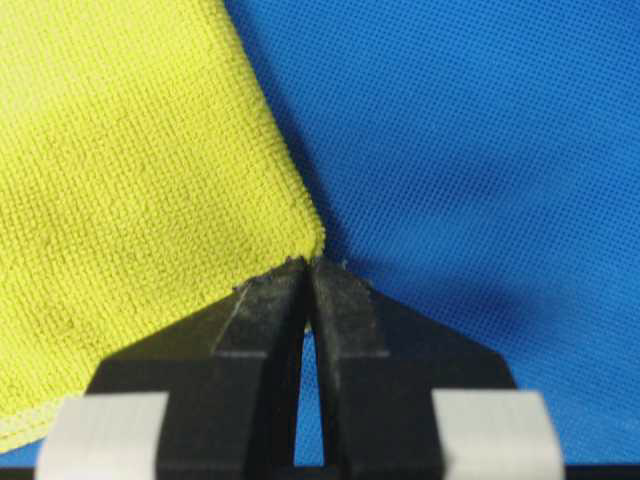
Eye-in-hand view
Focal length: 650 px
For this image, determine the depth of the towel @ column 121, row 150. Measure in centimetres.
Approx. 17.4 centimetres.
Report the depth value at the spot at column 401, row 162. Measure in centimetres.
Approx. 17.0 centimetres.
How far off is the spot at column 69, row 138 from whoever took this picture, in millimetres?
Approx. 174 millimetres.
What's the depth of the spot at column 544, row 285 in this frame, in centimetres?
Approx. 16.8 centimetres.
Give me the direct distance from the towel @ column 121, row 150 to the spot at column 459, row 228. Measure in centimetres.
Approx. 9.2 centimetres.
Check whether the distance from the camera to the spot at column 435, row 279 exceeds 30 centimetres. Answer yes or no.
No.
